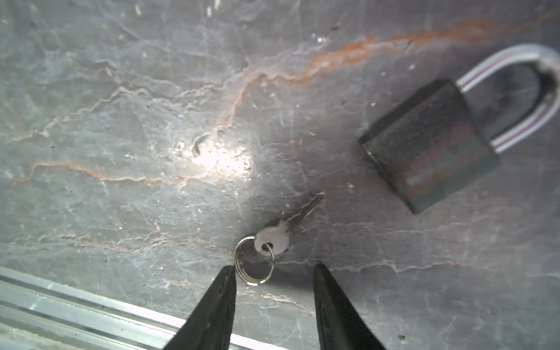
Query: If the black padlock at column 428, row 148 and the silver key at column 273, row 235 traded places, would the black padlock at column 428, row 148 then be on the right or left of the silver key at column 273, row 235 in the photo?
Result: left
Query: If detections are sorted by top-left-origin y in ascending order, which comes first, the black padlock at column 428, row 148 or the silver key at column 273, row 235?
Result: the black padlock
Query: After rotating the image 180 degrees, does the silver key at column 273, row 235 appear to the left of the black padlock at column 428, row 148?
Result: no
